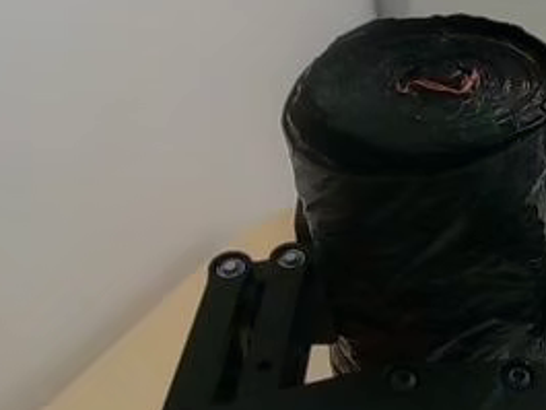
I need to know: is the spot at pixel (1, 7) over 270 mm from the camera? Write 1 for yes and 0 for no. 1
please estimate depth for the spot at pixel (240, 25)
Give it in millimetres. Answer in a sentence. From where the picture was taken, the spot at pixel (240, 25) is about 632 mm away.
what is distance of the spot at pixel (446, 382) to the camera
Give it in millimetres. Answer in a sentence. The distance between the camera and the spot at pixel (446, 382) comes out to 128 mm.
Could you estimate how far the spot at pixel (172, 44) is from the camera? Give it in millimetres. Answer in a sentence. By my estimate, the spot at pixel (172, 44) is 562 mm from the camera.
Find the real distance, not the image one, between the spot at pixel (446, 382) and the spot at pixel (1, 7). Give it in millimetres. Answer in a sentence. The distance of the spot at pixel (446, 382) from the spot at pixel (1, 7) is about 367 mm.
